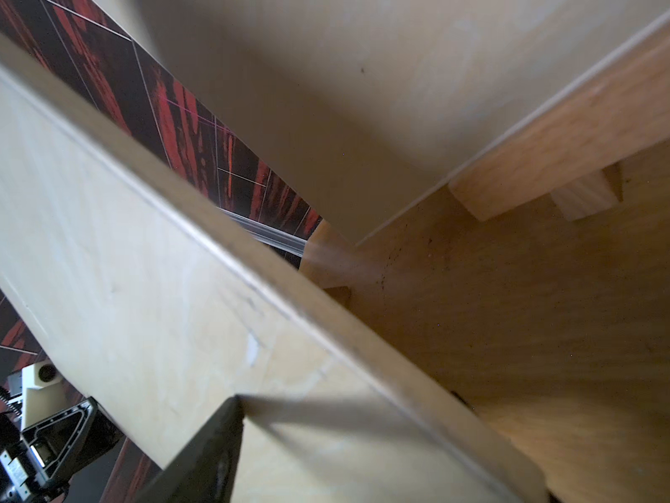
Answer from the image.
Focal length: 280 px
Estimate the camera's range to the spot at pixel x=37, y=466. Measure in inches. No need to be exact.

12 in

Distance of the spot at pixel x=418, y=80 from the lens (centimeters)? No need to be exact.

11 cm

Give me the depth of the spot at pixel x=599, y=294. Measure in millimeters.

104 mm

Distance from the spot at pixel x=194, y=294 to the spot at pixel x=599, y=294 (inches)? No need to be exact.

5 in

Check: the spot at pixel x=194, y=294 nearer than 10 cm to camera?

yes

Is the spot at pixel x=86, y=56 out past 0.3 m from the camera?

yes

